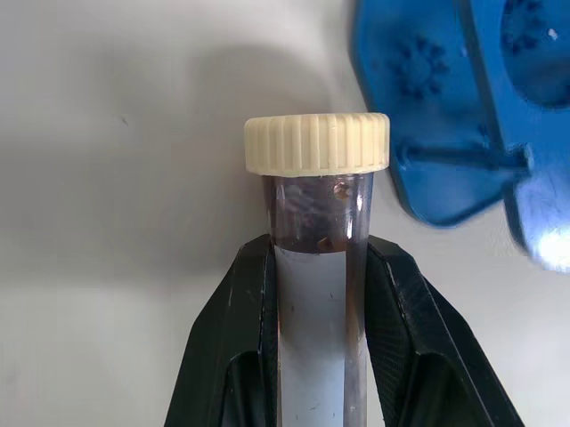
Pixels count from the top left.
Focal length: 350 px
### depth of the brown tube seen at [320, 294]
3.2 inches

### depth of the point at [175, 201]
3.7 inches

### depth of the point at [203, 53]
3.4 inches

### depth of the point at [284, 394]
3.5 inches

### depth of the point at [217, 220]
3.8 inches

